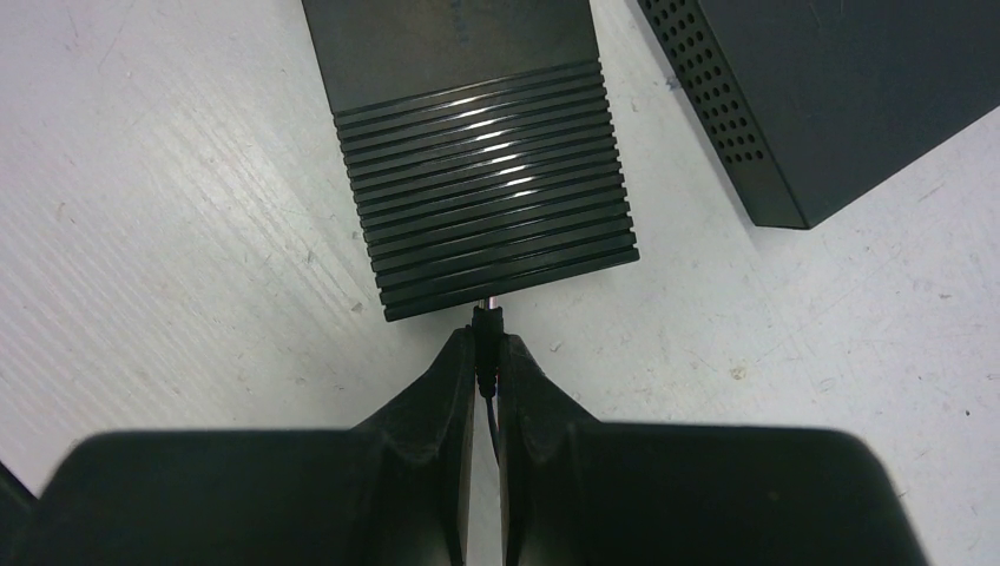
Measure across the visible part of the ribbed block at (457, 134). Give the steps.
Physical size: about 6.4 cm
Opposite edges: (345, 161), (606, 99)
Apparent size = sqrt((606 - 345)^2 + (161 - 99)^2) = 268 px
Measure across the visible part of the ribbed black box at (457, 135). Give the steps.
Physical size: about 6.4 cm
Opposite edges: (344, 161), (607, 102)
Apparent size = sqrt((607 - 344)^2 + (161 - 102)^2) = 270 px
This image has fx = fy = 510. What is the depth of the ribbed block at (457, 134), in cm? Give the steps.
Depth = focal length * physical size / apparent size = 510 * 6.4 / 268 = 12.2 cm
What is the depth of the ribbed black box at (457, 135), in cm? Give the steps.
Depth = focal length * physical size / apparent size = 510 * 6.4 / 270 = 12.1 cm
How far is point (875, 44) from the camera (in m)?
0.131
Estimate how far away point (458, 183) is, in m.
0.122
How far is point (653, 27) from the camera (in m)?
0.146
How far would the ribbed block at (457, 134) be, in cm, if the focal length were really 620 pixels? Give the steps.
Depth = focal length * physical size / apparent size = 620 * 6.4 / 268 = 14.8 cm
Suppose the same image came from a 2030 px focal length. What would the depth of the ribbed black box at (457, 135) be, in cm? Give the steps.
Depth = focal length * physical size / apparent size = 2030 * 6.4 / 270 = 48.1 cm
